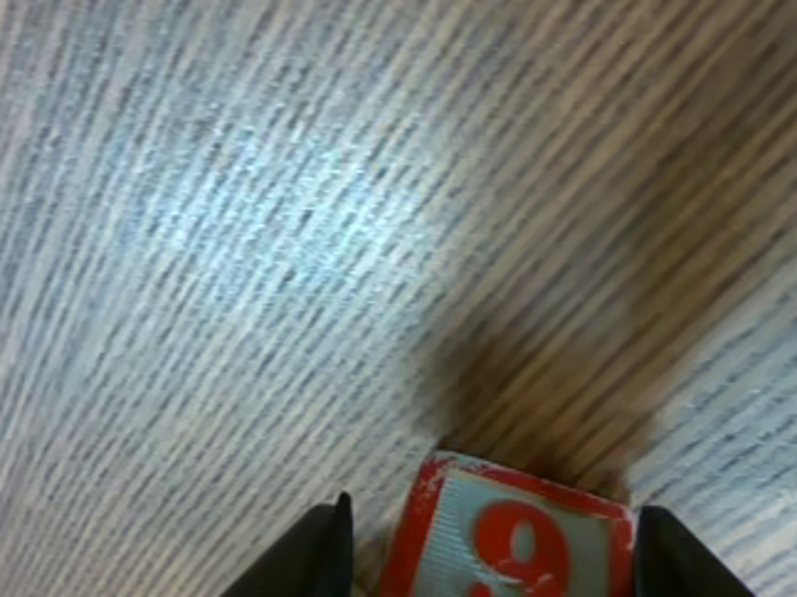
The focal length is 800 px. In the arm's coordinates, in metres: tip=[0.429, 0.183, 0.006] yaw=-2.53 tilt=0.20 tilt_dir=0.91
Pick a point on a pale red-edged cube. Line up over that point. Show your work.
Pale red-edged cube: at (507, 573)
Where the gripper would land: (489, 543)
Error right in the picture ≈ 0.003 m
Error up in the picture ≈ -0.001 m
Picture right, in the arm's axes = (cos(yaw), sin(yaw)) = (cos(-2.53), sin(-2.53)) = (-0.819, -0.574)
Picture up, in the arm's axes = (-sin(yaw), cos(yaw)) = (0.574, -0.819)
Move = error right * picture right + error up * picture up = 0.003 * (-0.819, -0.574) + (-0.001) * (0.574, -0.819) = (-0.003, -0.001) m
Target = tip + move = (0.429, 0.183) + (-0.003, -0.001) = (0.426, 0.182) m
Distance to move = sqrt((-0.003)^2 + (-0.001)^2) = 0.003 m
Lined up to begin with (within 0.02 m)? 0.003 < 0.02, so yes
